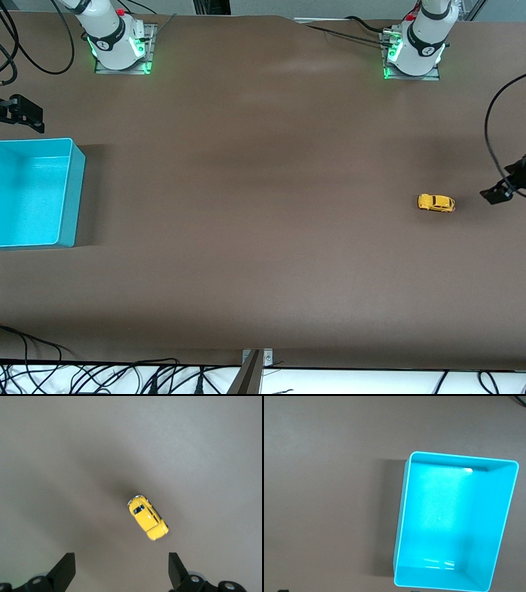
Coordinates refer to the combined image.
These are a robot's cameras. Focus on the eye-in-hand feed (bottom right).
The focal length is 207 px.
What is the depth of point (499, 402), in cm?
51.1
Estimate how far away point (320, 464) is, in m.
0.543
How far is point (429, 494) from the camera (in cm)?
55.9
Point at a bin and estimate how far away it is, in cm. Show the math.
Pixel: (402, 520)
Endpoints: (446, 589), (463, 455)
Size in the image = sqrt((463 - 446)^2 + (589 - 455)^2) = 135 px
Real size: about 32.4 cm
Depth = focal length * real size / size in the image = 207 * 32.4 / 135 = 49.7 cm
